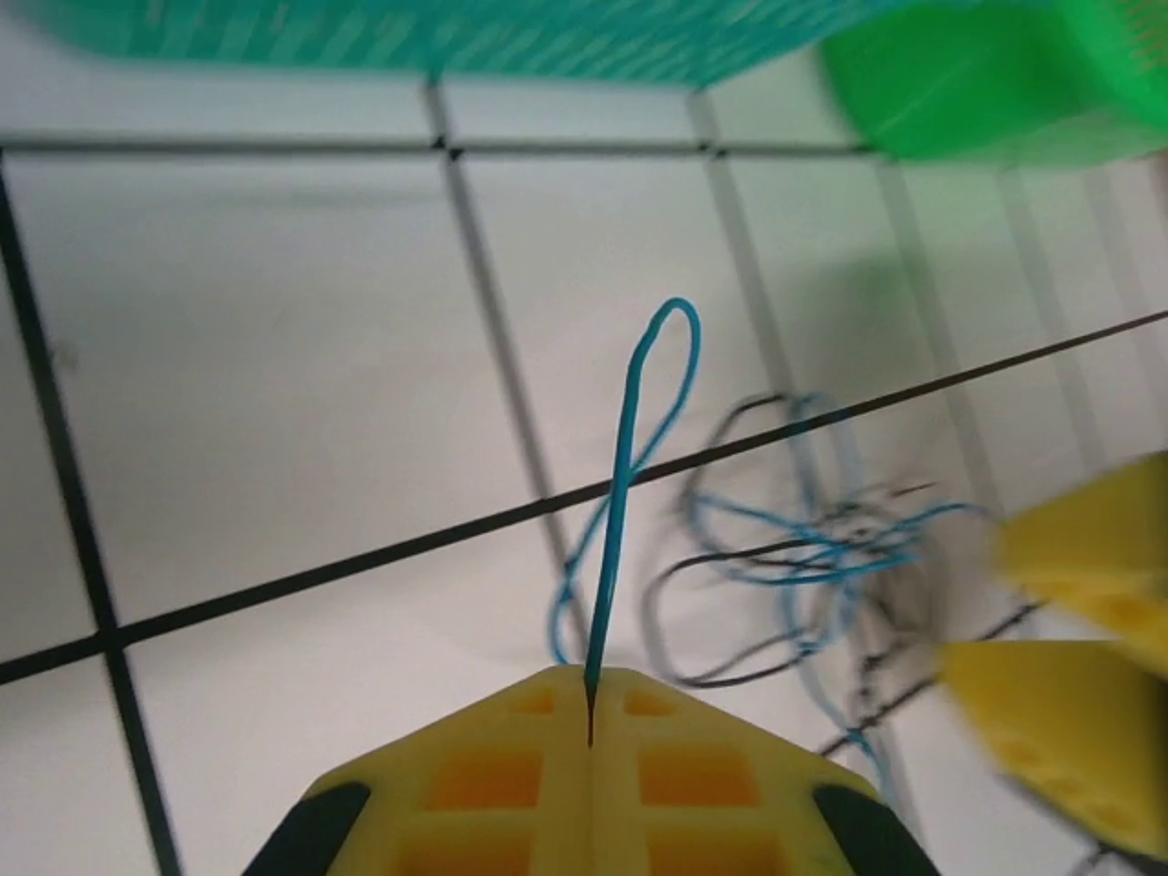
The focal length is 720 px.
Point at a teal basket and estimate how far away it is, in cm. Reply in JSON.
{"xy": [617, 41], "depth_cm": 18.3}
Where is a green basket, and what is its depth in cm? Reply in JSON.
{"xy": [1061, 83], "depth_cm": 21.2}
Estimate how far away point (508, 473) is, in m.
0.187
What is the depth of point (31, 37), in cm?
14.9
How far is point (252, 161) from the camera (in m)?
0.167
